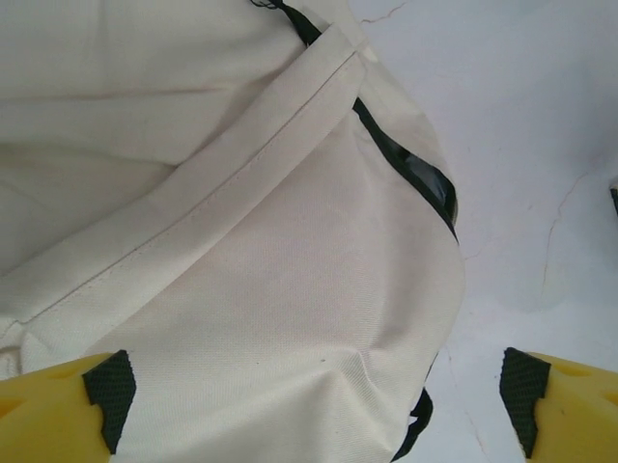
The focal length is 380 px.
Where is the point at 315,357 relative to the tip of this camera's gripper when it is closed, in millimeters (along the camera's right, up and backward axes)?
(1, -29, -95)

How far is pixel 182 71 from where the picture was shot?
0.664ft

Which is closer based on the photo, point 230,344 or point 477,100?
point 230,344

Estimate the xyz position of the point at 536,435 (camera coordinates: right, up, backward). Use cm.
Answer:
(4.9, -4.5, -8.1)

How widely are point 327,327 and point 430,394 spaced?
0.498ft

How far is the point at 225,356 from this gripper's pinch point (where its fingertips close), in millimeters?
97

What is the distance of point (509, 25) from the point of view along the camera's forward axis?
35.9 cm

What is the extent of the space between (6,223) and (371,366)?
0.614ft

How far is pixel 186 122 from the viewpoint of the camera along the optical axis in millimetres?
196

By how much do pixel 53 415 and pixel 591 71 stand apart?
523 mm

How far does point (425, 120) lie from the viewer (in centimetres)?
31.1

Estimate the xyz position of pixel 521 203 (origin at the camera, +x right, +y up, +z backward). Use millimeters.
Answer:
(195, 24, -347)

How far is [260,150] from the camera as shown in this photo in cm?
19.2

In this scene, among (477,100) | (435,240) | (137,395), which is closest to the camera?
(137,395)

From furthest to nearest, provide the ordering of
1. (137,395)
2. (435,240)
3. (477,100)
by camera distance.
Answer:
(477,100), (435,240), (137,395)

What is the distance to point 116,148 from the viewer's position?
0.183m

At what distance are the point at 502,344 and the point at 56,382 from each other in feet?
1.105

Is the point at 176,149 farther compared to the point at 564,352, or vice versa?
the point at 564,352

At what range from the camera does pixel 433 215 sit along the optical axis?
26.2 centimetres

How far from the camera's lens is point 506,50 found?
0.355 m

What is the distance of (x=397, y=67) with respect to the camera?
0.304m

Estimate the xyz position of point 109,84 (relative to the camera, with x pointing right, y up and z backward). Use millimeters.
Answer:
(-104, 75, -196)

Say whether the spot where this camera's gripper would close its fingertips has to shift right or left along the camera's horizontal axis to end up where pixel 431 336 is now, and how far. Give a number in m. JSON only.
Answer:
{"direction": "right", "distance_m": 0.071}

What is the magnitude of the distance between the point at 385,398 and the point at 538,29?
1.265 feet

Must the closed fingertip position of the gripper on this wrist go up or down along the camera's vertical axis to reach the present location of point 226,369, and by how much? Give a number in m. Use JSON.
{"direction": "down", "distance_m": 0.031}

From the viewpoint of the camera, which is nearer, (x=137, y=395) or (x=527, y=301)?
(x=137, y=395)

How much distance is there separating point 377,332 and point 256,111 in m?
0.133
